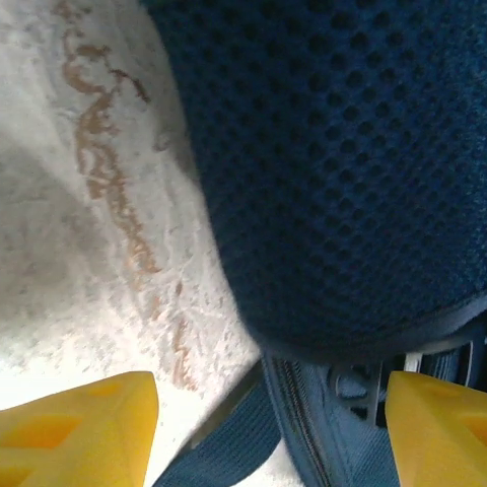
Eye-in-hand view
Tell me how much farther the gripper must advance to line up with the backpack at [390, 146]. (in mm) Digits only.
8

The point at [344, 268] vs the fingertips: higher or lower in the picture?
higher

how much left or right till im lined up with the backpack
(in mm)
right: 23

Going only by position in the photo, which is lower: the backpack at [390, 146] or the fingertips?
the fingertips

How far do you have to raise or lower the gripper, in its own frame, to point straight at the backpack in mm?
up: 55

